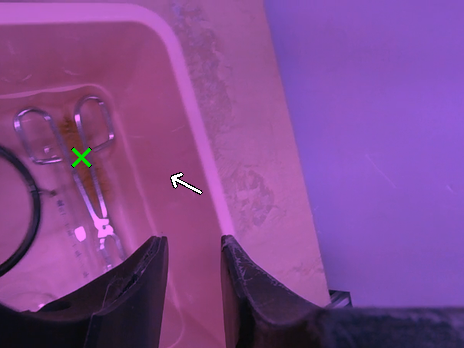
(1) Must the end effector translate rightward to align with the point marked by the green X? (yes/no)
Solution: no
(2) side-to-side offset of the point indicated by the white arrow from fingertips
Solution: left by 0.9 inches
